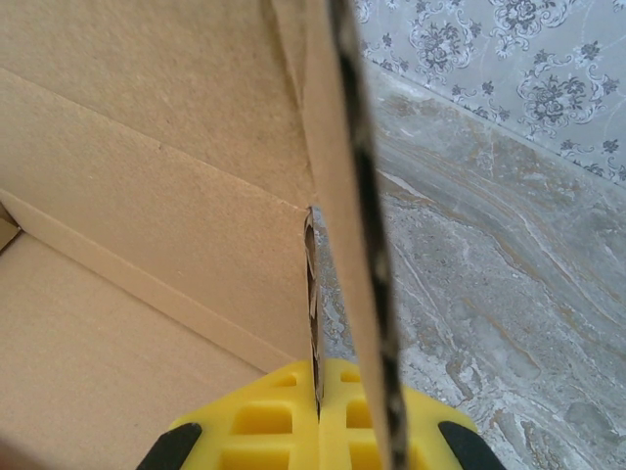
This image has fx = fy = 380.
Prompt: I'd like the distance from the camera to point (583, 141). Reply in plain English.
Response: The estimated depth of point (583, 141) from the camera is 0.338 m.

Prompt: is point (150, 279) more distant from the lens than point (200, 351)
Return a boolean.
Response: False

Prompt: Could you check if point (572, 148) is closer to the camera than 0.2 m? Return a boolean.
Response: False

